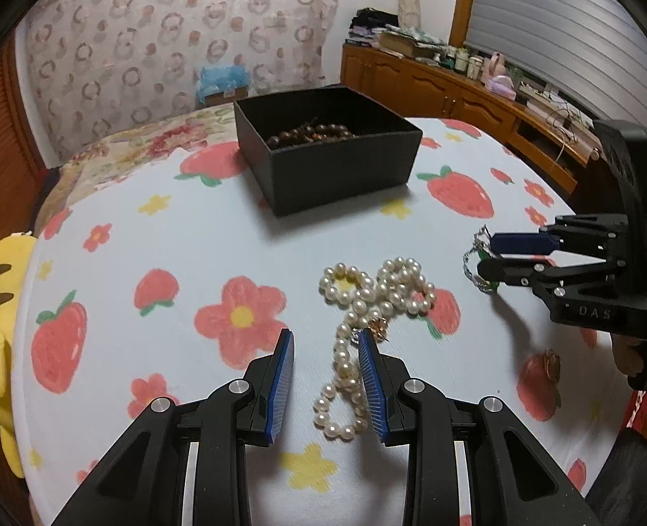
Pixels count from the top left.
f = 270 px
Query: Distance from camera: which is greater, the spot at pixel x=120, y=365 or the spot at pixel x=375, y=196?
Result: spot at pixel x=375, y=196
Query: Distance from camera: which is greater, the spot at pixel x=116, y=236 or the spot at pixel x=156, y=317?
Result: spot at pixel x=116, y=236
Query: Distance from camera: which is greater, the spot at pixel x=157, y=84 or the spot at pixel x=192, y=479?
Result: spot at pixel x=157, y=84
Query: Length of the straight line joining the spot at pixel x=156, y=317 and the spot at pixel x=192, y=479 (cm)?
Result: 9.8
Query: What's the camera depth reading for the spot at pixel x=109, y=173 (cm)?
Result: 70.8
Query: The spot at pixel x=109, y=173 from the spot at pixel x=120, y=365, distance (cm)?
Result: 98.6
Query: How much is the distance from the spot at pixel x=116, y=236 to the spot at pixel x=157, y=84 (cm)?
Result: 189.1
